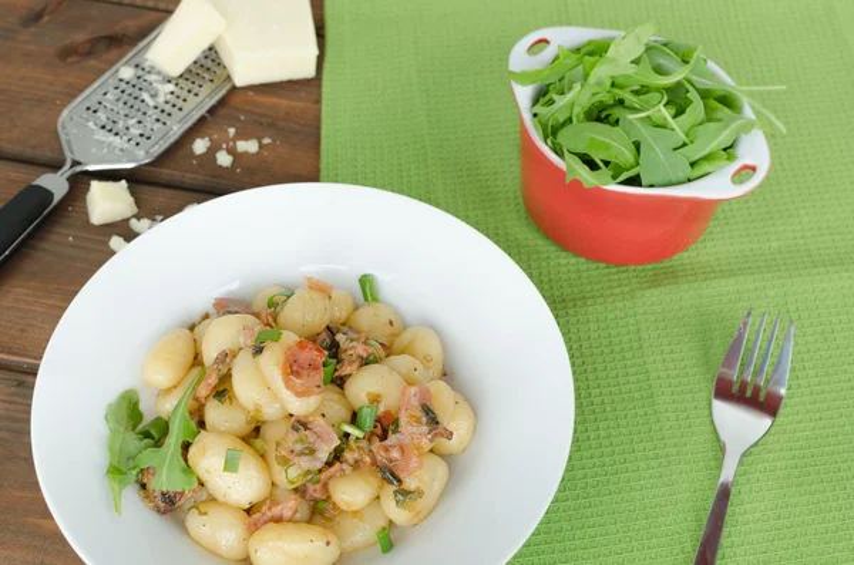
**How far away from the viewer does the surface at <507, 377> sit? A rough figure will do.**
Approximately 50cm

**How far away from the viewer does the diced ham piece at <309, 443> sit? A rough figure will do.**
Approximately 47cm

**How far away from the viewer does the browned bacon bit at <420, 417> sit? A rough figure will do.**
Approximately 47cm

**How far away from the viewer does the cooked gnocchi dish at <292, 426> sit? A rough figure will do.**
Approximately 47cm

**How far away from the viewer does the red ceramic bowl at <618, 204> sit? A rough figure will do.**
Approximately 54cm

